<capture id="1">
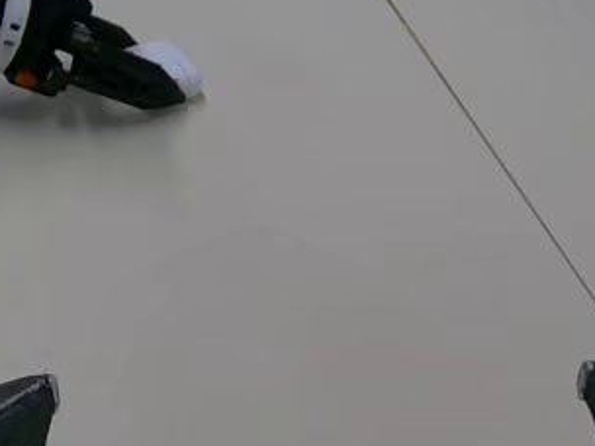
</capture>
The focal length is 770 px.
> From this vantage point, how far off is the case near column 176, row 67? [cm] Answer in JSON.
{"answer_cm": 46.7}
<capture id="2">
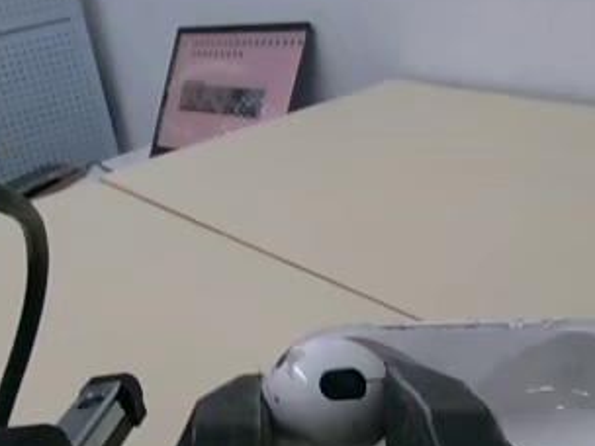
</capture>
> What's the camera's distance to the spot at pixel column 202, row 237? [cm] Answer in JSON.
{"answer_cm": 58.3}
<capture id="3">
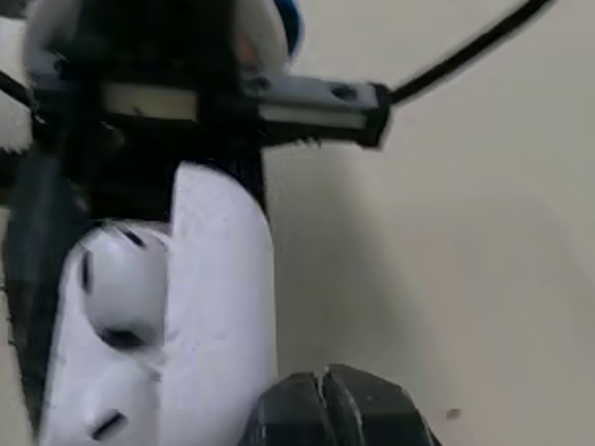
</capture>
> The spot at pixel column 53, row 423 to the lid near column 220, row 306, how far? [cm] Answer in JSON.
{"answer_cm": 2.4}
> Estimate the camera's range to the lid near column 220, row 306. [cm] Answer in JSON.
{"answer_cm": 9.2}
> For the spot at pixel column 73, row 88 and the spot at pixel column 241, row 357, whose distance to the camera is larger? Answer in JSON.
{"answer": "spot at pixel column 73, row 88"}
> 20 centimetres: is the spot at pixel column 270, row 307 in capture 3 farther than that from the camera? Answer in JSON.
{"answer": false}
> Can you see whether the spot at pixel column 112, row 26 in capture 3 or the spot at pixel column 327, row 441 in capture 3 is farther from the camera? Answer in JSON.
{"answer": "spot at pixel column 112, row 26 in capture 3"}
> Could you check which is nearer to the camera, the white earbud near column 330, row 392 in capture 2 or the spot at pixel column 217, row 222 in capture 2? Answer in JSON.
{"answer": "white earbud near column 330, row 392 in capture 2"}
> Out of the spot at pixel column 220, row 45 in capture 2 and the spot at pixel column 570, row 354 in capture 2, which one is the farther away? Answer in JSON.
{"answer": "spot at pixel column 220, row 45 in capture 2"}
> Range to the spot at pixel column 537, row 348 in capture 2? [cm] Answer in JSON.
{"answer_cm": 10.3}
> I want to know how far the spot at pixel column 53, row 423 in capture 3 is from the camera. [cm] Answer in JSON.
{"answer_cm": 8.4}
